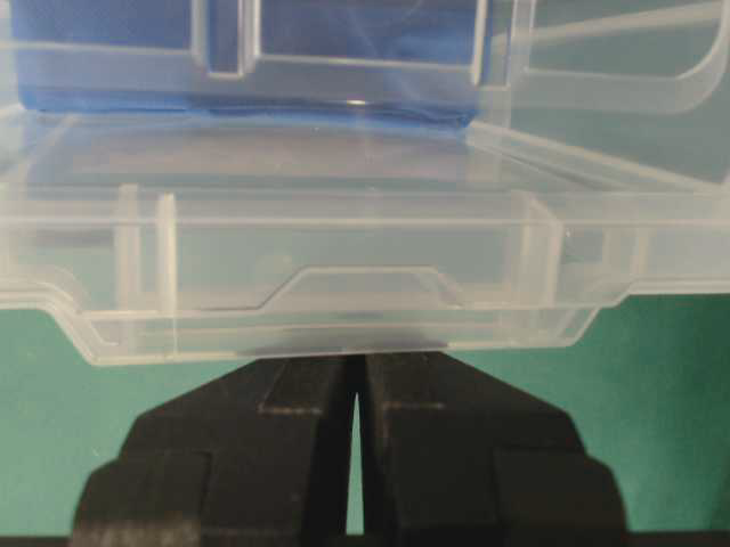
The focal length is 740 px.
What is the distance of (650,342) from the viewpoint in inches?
13.65

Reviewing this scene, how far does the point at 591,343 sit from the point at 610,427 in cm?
4.6

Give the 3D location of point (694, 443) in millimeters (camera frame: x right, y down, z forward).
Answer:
(166, 80, 368)

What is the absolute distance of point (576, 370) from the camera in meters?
0.340

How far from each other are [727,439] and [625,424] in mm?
60

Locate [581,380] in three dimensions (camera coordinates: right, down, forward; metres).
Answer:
(0.102, 0.044, 0.342)

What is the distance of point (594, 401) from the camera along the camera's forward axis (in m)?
0.347

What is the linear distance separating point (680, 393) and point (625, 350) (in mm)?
41

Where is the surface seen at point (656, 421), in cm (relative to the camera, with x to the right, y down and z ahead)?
(14.4, 6.7, 35.9)

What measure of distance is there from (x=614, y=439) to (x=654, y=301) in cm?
7.0

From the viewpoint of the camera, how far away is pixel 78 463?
0.979 ft

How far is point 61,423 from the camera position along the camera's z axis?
293mm

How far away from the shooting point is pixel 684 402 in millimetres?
360

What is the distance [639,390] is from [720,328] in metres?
0.049

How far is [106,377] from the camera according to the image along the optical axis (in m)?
0.292

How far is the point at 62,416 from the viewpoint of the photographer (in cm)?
29.2

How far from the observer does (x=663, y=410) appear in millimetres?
358
